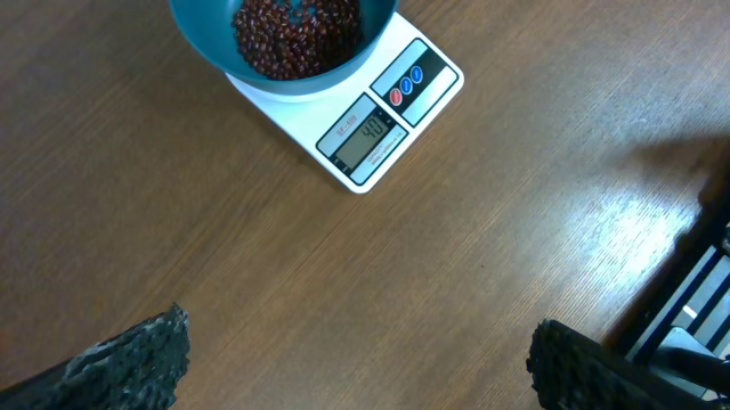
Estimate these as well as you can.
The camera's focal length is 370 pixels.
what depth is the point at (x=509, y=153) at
From the viewpoint of this photo, the point at (x=509, y=153) is 353mm away.
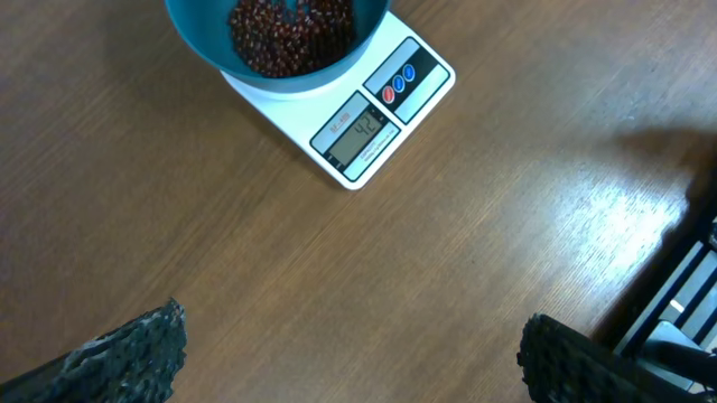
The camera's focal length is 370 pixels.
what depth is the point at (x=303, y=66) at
From the viewpoint of this photo, the point at (x=303, y=66) is 315mm away.
